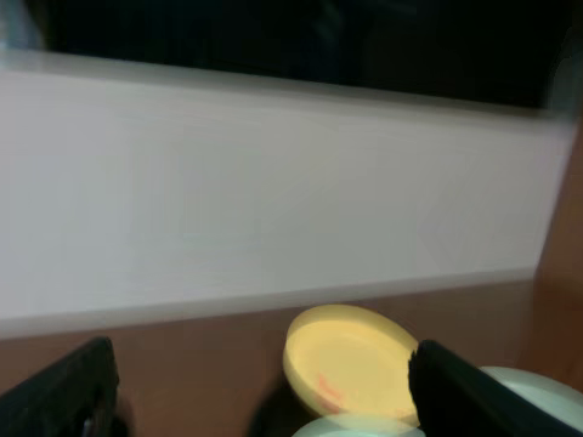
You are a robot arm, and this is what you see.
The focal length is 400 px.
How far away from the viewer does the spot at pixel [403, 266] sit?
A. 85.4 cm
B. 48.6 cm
A. 85.4 cm
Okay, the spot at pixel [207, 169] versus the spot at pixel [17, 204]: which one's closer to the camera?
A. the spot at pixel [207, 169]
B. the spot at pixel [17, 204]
B. the spot at pixel [17, 204]
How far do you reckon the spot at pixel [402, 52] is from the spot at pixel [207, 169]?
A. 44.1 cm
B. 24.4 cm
A. 44.1 cm
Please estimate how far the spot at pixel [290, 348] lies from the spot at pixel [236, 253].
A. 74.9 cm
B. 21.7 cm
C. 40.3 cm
B. 21.7 cm
